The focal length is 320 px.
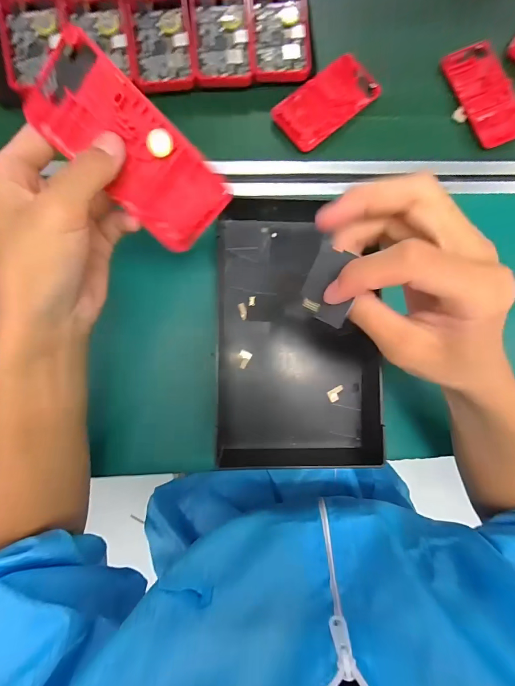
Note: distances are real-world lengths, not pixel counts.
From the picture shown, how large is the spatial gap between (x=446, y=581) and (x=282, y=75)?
0.503m

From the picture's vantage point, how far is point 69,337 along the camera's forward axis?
219 mm

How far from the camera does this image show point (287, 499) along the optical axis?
0.384m

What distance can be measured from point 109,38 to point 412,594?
0.575m

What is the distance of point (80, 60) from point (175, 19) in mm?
240

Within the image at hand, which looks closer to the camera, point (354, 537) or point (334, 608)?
point (334, 608)

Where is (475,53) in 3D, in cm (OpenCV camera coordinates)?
(25.7, -34.2, 38.2)

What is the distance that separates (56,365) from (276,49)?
0.394 metres

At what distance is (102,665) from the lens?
0.180 m

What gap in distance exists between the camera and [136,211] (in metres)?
0.229

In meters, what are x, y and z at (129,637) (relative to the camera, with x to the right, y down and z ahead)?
(-0.077, 0.178, 0.196)

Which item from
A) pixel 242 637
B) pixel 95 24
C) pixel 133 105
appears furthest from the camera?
pixel 95 24

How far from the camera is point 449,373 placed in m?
0.192

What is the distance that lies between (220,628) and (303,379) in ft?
0.727

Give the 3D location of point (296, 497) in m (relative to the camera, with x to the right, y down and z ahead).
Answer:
(0.046, 0.184, 0.385)

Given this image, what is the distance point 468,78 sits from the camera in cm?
37.4

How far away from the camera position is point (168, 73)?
1.141 ft

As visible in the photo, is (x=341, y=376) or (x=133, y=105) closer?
(x=133, y=105)

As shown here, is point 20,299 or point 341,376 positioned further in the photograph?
point 341,376

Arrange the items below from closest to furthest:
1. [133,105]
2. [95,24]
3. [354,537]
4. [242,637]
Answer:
[133,105]
[242,637]
[354,537]
[95,24]

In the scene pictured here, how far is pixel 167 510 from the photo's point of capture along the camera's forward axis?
0.440 meters

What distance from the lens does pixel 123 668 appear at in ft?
0.602

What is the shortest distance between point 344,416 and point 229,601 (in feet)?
0.651
